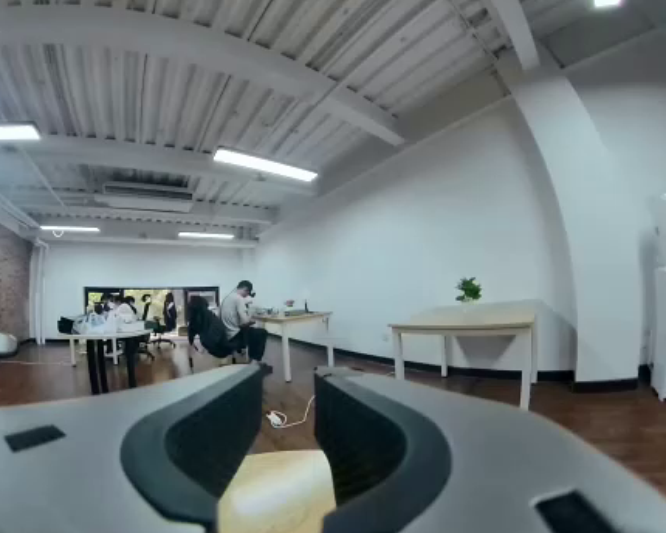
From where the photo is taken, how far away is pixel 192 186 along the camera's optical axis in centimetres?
330.5

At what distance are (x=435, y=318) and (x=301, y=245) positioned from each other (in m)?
2.89

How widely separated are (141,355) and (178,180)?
3.14 metres

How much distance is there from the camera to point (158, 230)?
4081mm

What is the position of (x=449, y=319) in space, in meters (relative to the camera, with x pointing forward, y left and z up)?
(1.629, -0.842, -0.382)

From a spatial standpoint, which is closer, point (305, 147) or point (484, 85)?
point (484, 85)

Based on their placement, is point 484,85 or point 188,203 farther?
point 188,203

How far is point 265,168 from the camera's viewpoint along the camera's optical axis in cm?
219.1

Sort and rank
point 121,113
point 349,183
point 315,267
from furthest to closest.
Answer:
point 315,267 > point 349,183 > point 121,113

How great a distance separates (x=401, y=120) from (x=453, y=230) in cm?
140.1

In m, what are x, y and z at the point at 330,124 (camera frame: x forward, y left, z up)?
(2.469, -0.017, 1.641)

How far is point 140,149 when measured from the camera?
6.458 feet

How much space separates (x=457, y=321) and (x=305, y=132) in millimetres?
2482

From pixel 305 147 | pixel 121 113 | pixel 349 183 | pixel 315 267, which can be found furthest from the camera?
pixel 315 267

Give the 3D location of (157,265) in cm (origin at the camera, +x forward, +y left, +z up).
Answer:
(423.5, 381.7, -2.1)

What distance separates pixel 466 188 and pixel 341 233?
1.80 m

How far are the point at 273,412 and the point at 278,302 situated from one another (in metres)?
3.21

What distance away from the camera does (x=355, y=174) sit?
3.08 m

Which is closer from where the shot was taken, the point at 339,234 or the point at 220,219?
the point at 339,234

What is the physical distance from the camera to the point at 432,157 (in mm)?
2388

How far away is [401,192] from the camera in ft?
8.91

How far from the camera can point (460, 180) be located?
87.10 inches

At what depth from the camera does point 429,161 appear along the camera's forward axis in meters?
2.42
